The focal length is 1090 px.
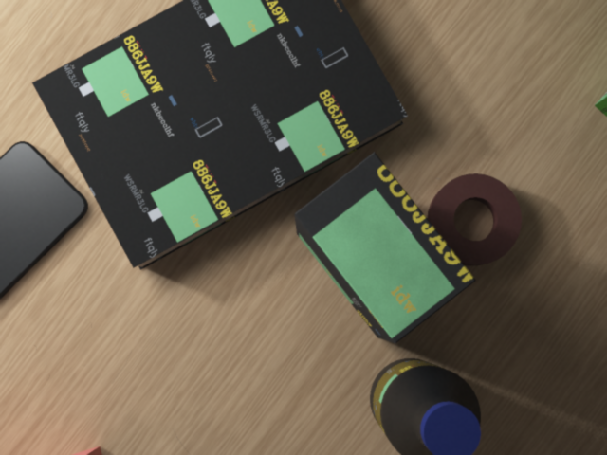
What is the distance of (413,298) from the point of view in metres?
0.641

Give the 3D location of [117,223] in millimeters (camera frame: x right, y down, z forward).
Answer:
(-133, -3, 778)

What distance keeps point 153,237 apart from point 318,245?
0.168m

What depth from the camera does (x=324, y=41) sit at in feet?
2.585

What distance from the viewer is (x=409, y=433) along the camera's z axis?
63.1cm

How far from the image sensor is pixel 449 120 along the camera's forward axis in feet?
2.683

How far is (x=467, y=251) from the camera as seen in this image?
0.791 m

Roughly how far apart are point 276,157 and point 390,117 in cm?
8.7

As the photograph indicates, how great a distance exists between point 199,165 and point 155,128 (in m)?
0.042

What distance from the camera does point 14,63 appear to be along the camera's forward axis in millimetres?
822

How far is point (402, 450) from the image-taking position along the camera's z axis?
2.147ft

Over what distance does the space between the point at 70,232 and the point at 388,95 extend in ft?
0.843

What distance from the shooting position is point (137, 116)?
784 millimetres

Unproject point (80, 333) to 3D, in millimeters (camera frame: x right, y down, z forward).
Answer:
(-166, 78, 806)

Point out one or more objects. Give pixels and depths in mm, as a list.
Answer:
- bottle (426, 409): 598 mm
